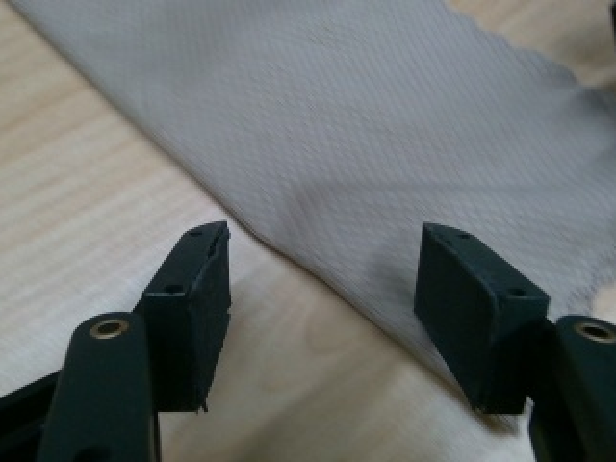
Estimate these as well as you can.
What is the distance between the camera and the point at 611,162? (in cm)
Close to 14.3 cm.

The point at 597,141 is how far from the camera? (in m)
0.147 m from the camera.

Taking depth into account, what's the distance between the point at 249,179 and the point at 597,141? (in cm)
They're about 11.9 cm apart.

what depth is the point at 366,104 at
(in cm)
14.2 cm, roughly.

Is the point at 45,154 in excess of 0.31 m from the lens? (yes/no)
No

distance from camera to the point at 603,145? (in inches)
The point at 603,145 sits about 5.7 in away.

